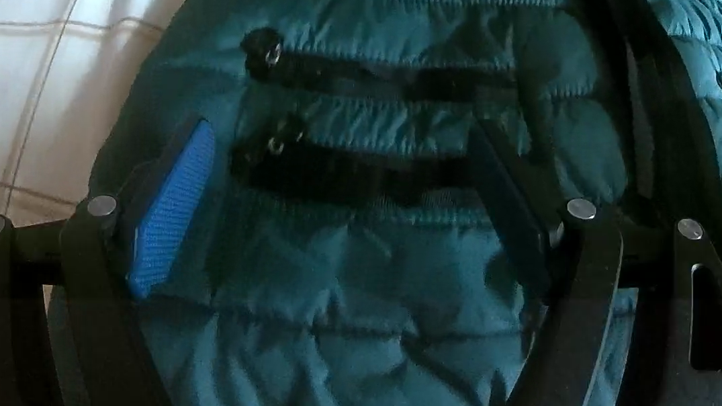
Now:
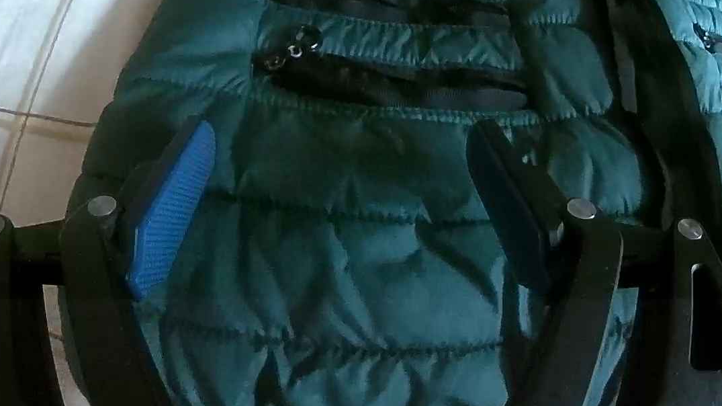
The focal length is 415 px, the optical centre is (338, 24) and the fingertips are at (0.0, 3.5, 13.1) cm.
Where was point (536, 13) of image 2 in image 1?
[548, 85]
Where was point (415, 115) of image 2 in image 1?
[407, 217]
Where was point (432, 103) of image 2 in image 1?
[428, 203]
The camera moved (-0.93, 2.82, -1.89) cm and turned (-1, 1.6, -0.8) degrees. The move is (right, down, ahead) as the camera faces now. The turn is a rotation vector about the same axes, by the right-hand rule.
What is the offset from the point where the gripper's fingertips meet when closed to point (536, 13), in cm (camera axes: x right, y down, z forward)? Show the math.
In image 1: (548, 85)
Lens distortion: too large to triangulate
Estimated depth ~ 17.5 cm
Right of the camera ~ 9.1 cm
Down from the camera ~ -0.5 cm
From the fingertips = (right, down, depth) - fingertips = (9.1, -0.5, 17.5) - (0.0, 3.5, 13.1) = (9.1, -4.0, 4.4) cm
If I closed now, would that point be between the fingertips? no
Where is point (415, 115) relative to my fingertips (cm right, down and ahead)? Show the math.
In image 1: (407, 217)
Lens distortion: too large to triangulate
Estimated depth ~ 14.2 cm
Right of the camera = (x - centre x) * depth / focal length = (415 - 338) * 14.2 / 415 = 2.6 cm
Down from the camera = (y - centre y) * depth / focal length = (115 - 24) * 14.2 / 415 = 3.1 cm
From the fingertips = (right, down, depth) - fingertips = (2.6, 3.1, 14.2) - (0.0, 3.5, 13.1) = (2.6, -0.4, 1.1) cm
If I closed now, would that point be between the fingertips? maybe
